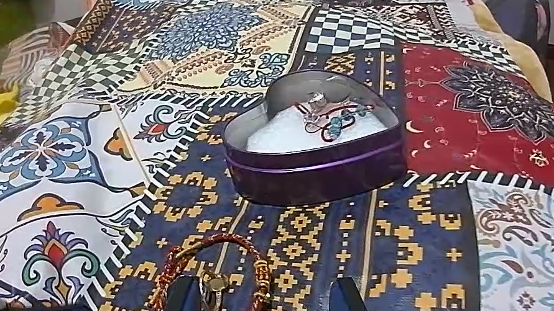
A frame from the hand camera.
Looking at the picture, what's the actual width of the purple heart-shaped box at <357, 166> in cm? 9.6 cm
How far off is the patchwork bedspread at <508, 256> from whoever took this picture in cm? 14.6 cm
